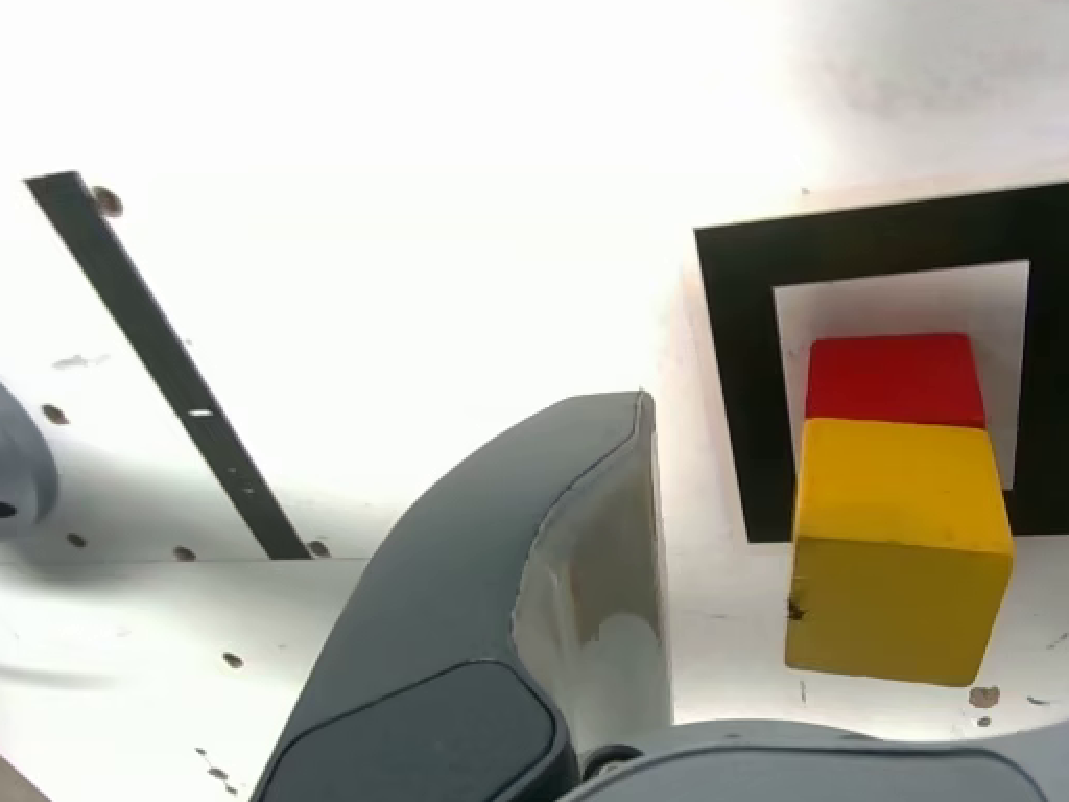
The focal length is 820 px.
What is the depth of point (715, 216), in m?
0.203
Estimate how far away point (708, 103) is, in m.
0.187
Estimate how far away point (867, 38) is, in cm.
17.2
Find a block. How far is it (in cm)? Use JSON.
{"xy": [903, 535], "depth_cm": 15.4}
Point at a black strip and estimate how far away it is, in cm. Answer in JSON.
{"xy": [67, 203], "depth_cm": 23.5}
